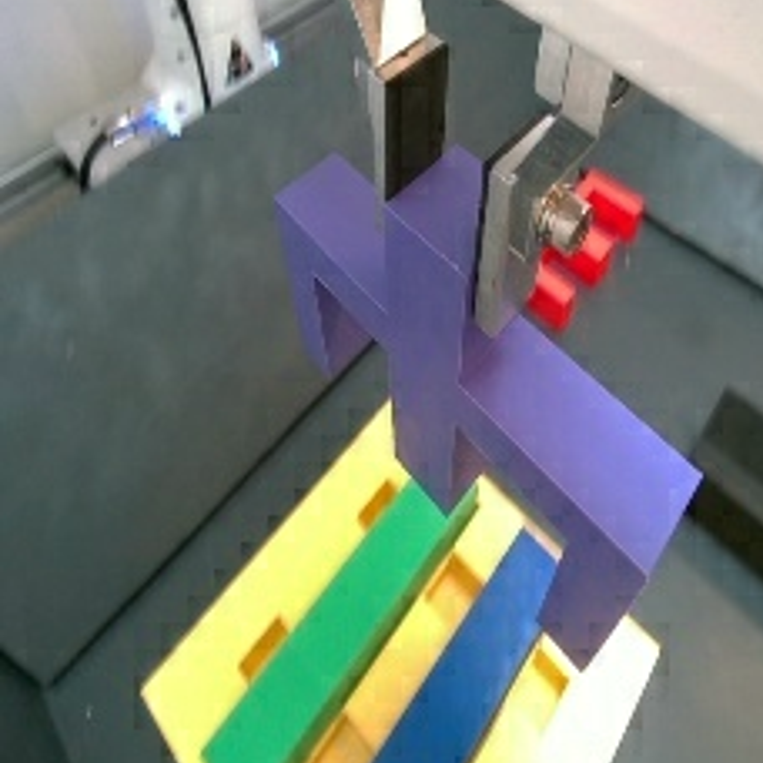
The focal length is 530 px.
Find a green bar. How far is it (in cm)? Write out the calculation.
Location: (292, 701)
Edges: (313, 610), (374, 657)
Apparent span = √((374 − 313)² + (657 − 610)²) = 77 px
True span ≈ 4.4 cm
Depth = focal length × true span ÷ apparent span = 530 × 4.4 ÷ 77 = 30.3 cm
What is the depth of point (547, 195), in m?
0.114
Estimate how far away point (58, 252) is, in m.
0.372
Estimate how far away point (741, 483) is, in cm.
43.4
